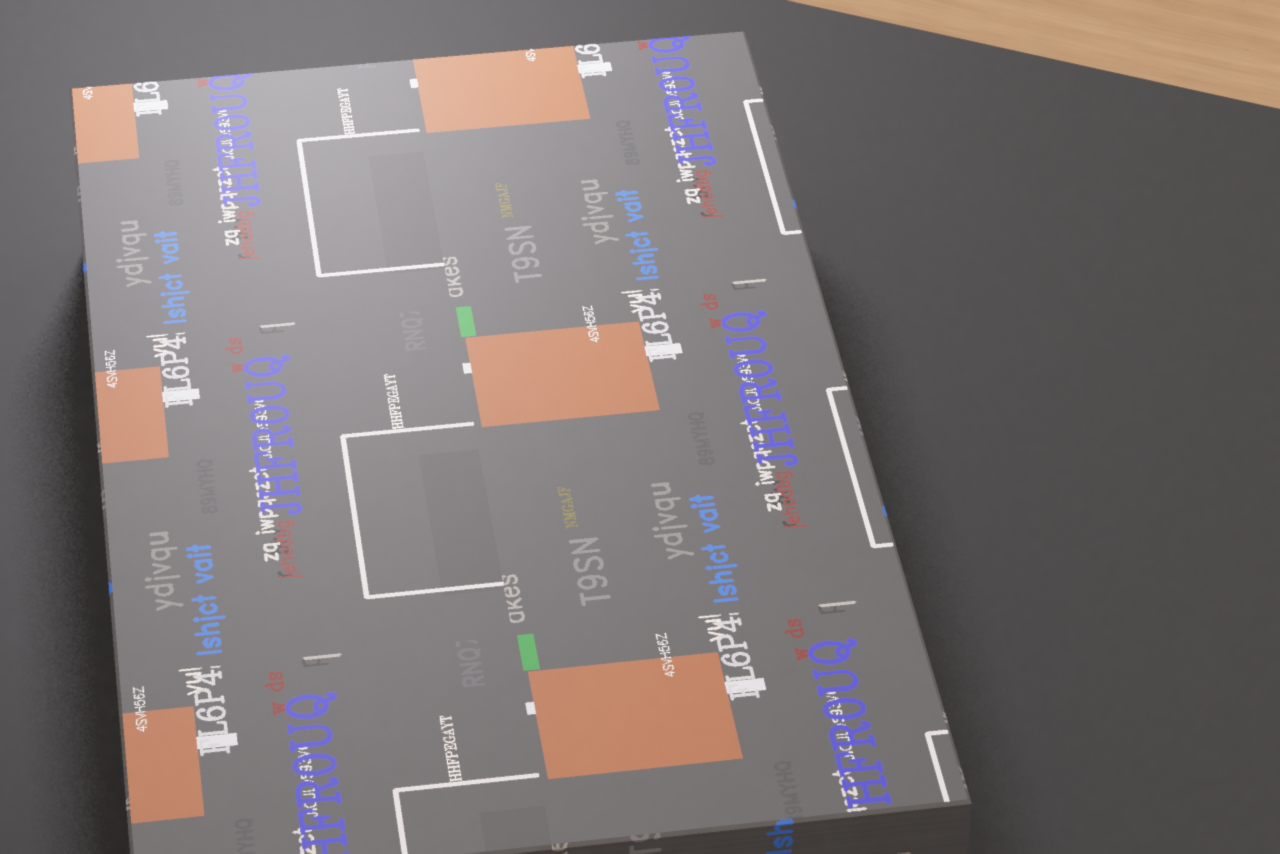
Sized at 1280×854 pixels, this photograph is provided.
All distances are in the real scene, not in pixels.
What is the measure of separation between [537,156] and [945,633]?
0.172m

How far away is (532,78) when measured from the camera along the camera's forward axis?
3.653ft

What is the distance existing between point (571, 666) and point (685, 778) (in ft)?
0.145

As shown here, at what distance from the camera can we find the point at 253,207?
1.070 metres

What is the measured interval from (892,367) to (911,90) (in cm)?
12.7

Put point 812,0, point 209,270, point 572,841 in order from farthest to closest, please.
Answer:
point 812,0
point 209,270
point 572,841

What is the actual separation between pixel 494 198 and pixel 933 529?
0.144 metres

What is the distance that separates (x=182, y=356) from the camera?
3.360 ft

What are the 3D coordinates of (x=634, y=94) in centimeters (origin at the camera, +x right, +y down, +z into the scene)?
(-0.1, -9.0, 110.8)

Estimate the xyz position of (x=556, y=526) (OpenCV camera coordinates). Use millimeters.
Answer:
(-20, 24, 977)

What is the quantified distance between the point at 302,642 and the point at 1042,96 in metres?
0.352

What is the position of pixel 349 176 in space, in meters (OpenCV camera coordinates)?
(-0.077, -0.066, 1.080)

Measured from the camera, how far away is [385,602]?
957 mm

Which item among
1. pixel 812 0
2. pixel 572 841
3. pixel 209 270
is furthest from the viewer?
pixel 812 0

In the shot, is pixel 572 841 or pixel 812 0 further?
pixel 812 0

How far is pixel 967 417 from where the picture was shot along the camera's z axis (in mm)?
1091

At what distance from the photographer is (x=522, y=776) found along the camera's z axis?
91.5 centimetres

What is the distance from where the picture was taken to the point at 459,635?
3.114 ft

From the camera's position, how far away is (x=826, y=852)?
914 mm

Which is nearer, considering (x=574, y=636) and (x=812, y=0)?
(x=574, y=636)

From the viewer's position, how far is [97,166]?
1.083 meters

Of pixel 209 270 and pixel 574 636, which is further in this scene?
pixel 209 270

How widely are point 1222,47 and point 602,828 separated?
144.8 centimetres
